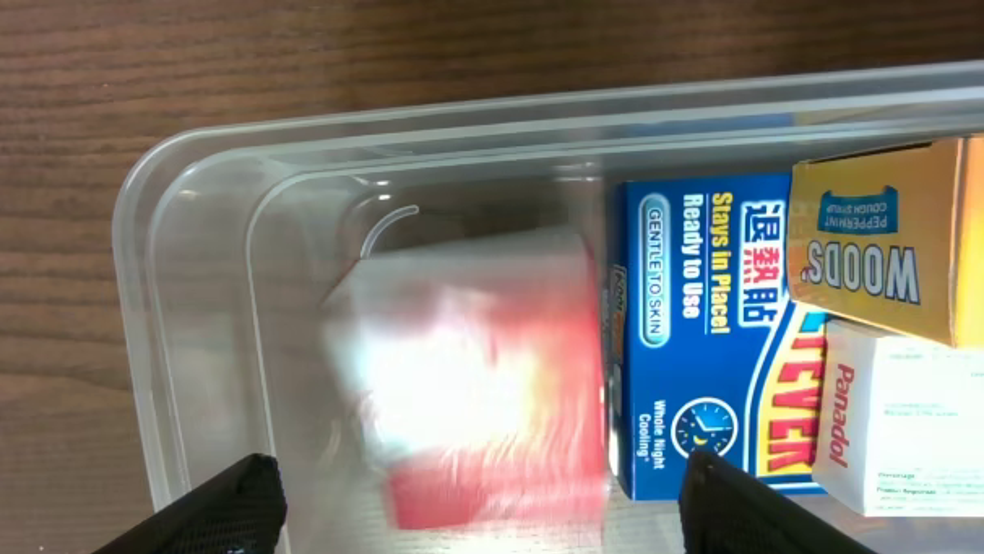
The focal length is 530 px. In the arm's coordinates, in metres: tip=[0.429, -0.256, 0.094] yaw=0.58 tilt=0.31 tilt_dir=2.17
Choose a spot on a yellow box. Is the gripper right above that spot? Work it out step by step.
Yellow box: pixel (884, 257)
Spot straight below the gripper: (466, 380)
Gap right in the image: about 0.095 m
Gap up in the image: about 0.038 m
Image right, in the arm's axes = (cos(yaw), sin(yaw)) = (cos(0.58), sin(0.58)) = (0.836, 0.548)
Image up, in the arm's axes = (-sin(yaw), cos(yaw)) = (-0.548, 0.836)
Move = gap right * image right + gap up * image up = 0.095 * (0.836, 0.548) + 0.038 * (-0.548, 0.836) = (0.059, 0.084) m
New position = tip + move = (0.429, -0.256) + (0.059, 0.084) = (0.488, -0.172) m
Distance to move = sqrt(0.059^2 + 0.084^2) = 0.103 m
Lined up (within 0.02 m)? 0.103 >= 0.02, so no
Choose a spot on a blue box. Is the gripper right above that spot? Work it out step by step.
Blue box: pixel (715, 343)
Spot straight below the gripper: (466, 380)
Gap right in the image: about 0.076 m
Gap up in the image: about 0.009 m
Image right, in the arm's axes = (cos(yaw), sin(yaw)) = (cos(0.58), sin(0.58)) = (0.836, 0.548)
Image up, in the arm's axes = (-sin(yaw), cos(yaw)) = (-0.548, 0.836)
Move = gap right * image right + gap up * image up = 0.076 * (0.836, 0.548) + 0.009 * (-0.548, 0.836) = (0.059, 0.049) m
New position = tip + move = (0.429, -0.256) + (0.059, 0.049) = (0.488, -0.207) m
Distance to move = sqrt(0.059^2 + 0.049^2) = 0.077 m
Lined up (within 0.02 m)? 0.077 >= 0.02, so no
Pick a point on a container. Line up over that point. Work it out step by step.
Container: pixel (257, 202)
Spot straight below the gripper: (466, 380)
Gap right in the image: about -0.075 m
Gap up in the image: about 0.052 m
Image right, in the arm's axes = (cos(yaw), sin(yaw)) = (cos(0.58), sin(0.58)) = (0.836, 0.548)
Image up, in the arm's axes = (-sin(yaw), cos(yaw)) = (-0.548, 0.836)
Move = gap right * image right + gap up * image up = -0.075 * (0.836, 0.548) + 0.052 * (-0.548, 0.836) = (-0.091, 0.002) m
New position = tip + move = (0.429, -0.256) + (-0.091, 0.002) = (0.338, -0.254) m
Distance to move = sqrt((-0.091)^2 + 0.002^2) = 0.091 m
Lined up before the move (within 0.02 m)? 0.091 >= 0.02, so no
